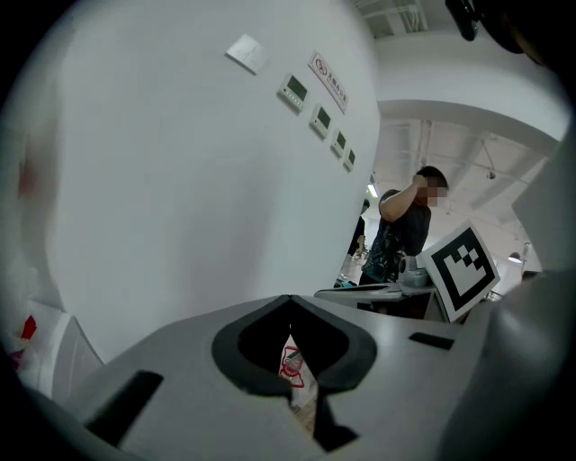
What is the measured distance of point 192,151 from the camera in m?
0.186

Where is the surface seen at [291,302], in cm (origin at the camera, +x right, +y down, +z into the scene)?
(0.3, 5.5, 9.7)

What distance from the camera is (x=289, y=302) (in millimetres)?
97

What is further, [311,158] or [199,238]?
[311,158]

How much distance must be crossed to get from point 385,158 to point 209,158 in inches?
159.40

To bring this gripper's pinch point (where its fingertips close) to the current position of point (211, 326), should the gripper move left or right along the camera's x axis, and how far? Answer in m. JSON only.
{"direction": "left", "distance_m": 0.048}

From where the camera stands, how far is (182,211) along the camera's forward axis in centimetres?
20.5

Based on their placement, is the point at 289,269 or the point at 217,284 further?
the point at 289,269

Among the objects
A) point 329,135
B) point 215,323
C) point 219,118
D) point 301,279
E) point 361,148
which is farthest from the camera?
point 361,148

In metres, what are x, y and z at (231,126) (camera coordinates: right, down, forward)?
(-0.107, -0.201, 0.215)

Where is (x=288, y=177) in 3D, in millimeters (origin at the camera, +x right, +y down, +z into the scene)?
(4, -140, 349)

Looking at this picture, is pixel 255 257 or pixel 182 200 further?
pixel 255 257

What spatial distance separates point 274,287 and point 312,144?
48.0 centimetres

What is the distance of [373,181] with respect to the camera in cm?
368.8

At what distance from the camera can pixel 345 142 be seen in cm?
49.0

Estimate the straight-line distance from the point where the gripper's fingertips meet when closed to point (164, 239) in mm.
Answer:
244

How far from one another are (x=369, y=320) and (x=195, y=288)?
325 millimetres

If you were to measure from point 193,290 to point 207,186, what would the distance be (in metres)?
0.224

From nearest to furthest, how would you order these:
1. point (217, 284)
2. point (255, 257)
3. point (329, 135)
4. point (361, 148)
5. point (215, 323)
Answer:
point (215, 323)
point (217, 284)
point (255, 257)
point (329, 135)
point (361, 148)

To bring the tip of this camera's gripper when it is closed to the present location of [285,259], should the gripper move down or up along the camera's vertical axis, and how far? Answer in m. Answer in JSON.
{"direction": "down", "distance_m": 0.044}

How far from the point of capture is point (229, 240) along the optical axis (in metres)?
0.287

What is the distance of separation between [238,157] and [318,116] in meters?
0.305

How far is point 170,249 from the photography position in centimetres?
20.5

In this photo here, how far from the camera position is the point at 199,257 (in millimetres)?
248

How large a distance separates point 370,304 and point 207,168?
305 mm

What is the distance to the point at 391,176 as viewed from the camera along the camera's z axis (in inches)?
130.82

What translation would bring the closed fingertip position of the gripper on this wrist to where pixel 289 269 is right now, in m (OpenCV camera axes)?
(0.001, 0.087, 0.359)
